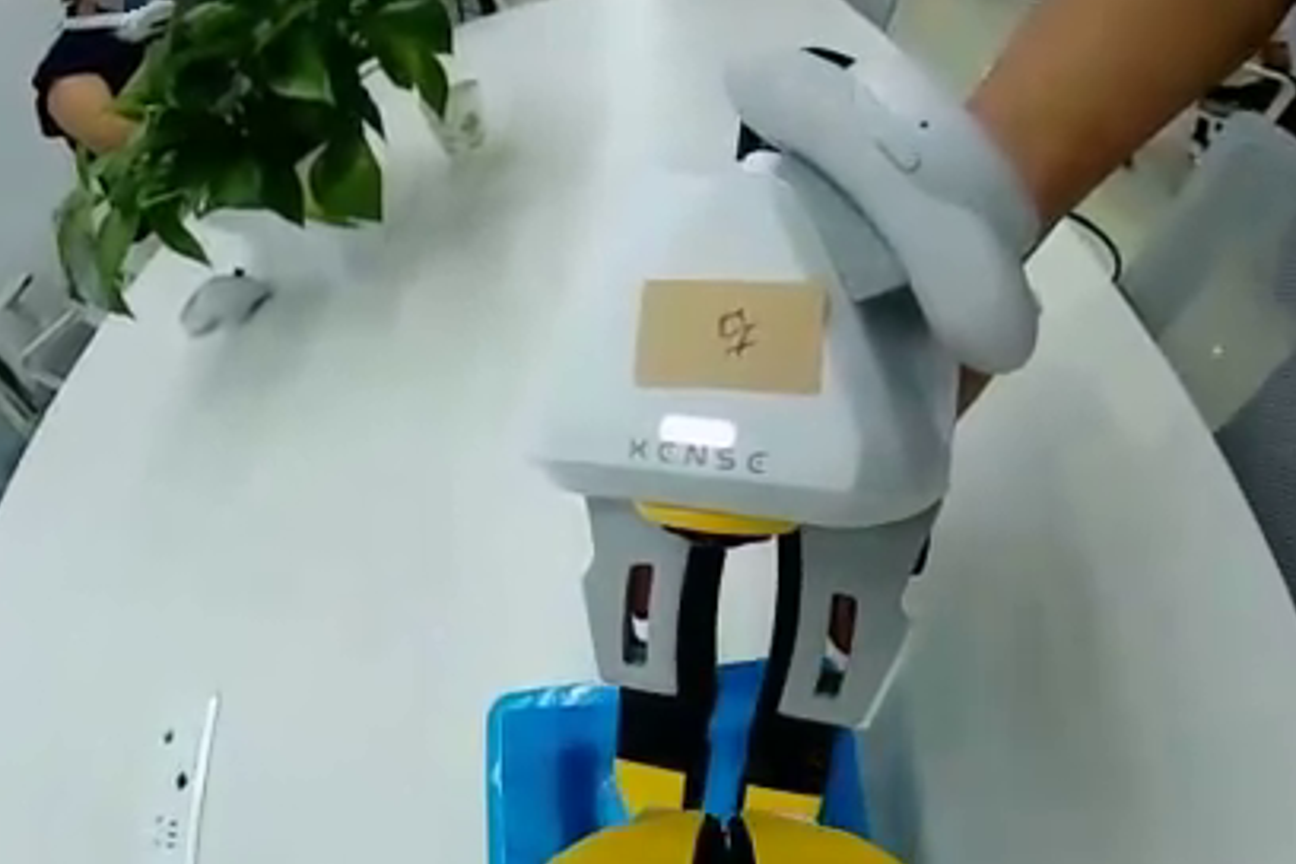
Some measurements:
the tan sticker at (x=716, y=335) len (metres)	0.025
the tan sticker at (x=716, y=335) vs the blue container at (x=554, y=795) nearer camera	tan sticker
